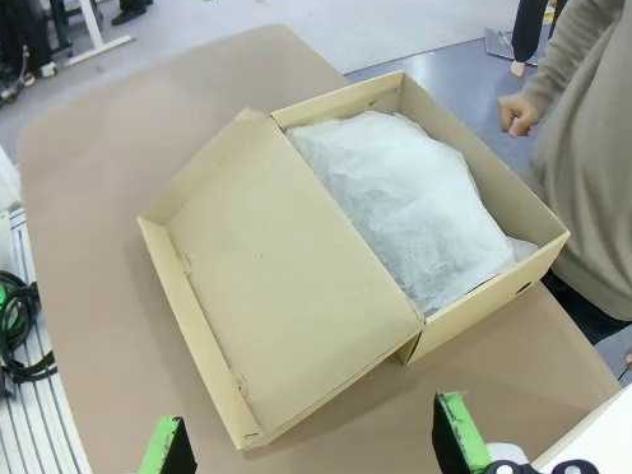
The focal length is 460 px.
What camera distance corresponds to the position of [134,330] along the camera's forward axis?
0.549 m

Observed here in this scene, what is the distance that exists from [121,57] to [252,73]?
195.5 cm

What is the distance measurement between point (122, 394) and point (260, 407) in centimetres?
17.6

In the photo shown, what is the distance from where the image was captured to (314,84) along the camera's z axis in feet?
2.494

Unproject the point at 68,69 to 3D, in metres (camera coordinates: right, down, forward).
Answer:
(-1.466, -1.022, 2.390)

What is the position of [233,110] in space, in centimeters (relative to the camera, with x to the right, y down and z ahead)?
(-13.7, -21.4, 75.7)

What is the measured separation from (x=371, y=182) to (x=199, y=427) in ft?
1.072

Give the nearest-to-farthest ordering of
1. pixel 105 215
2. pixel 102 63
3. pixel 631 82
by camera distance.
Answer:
1. pixel 631 82
2. pixel 105 215
3. pixel 102 63

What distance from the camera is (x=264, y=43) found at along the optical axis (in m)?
0.861

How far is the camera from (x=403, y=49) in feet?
7.034

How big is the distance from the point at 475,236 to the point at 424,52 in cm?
194.0

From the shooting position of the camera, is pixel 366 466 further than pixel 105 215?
No

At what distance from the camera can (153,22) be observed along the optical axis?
2.574 metres

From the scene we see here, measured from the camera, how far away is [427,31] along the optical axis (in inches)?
87.75

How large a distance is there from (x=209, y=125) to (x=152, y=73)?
0.254 metres

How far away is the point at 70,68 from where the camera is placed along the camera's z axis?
2.395m

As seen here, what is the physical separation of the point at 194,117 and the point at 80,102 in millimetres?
318

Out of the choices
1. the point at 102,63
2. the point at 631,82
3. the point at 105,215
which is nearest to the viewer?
the point at 631,82

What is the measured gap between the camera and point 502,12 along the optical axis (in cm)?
232.3

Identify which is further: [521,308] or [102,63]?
[102,63]

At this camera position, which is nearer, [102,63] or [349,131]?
[349,131]

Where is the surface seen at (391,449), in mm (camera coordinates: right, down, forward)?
(77, 212, 430)

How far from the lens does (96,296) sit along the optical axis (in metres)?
0.586
